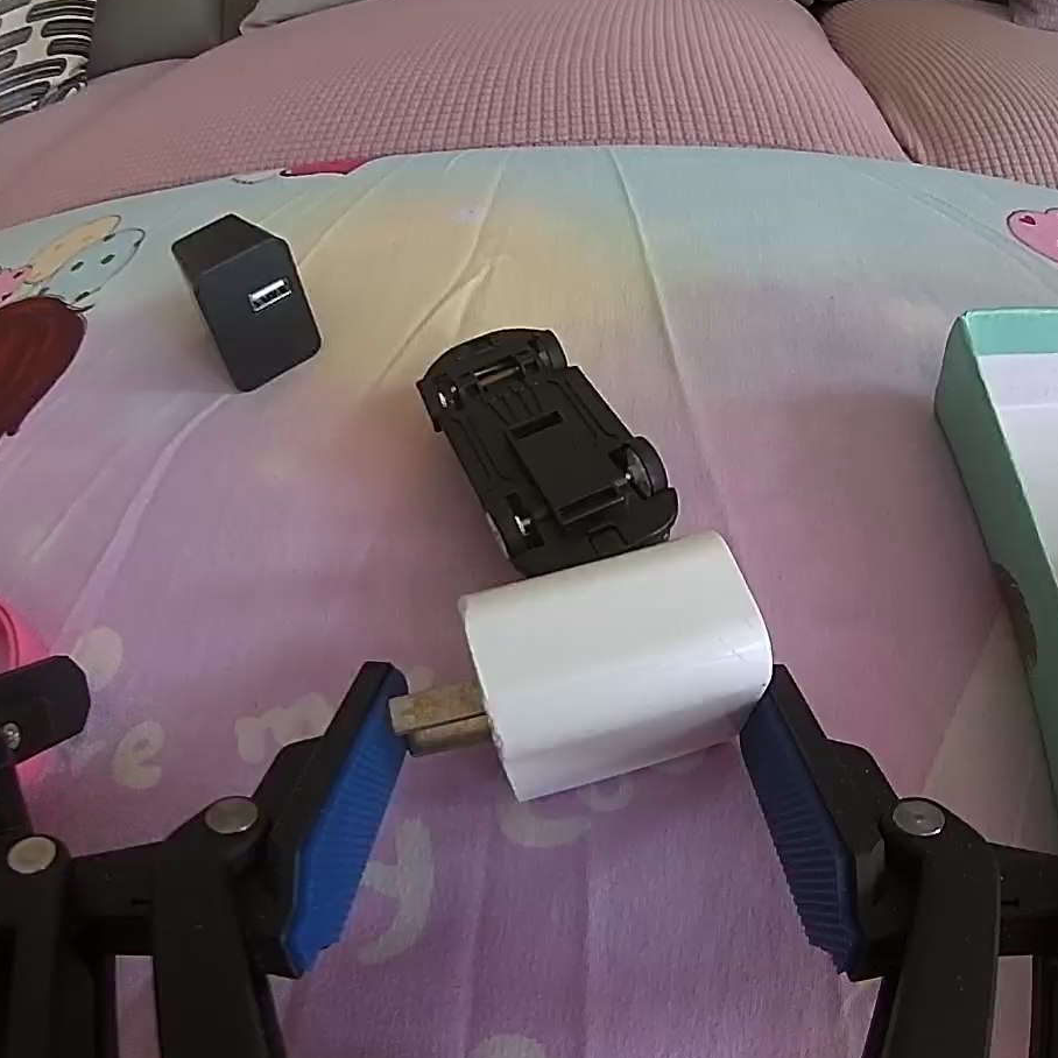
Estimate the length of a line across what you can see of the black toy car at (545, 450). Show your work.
True size ≈ 3.4 cm
Edges: (475, 490), (613, 412)
Size in pixels = sqrt((613 - 475)^2 + (490 - 412)^2) = 159 px
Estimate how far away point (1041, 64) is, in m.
0.382
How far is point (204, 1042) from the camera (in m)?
0.041
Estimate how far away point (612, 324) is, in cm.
20.1
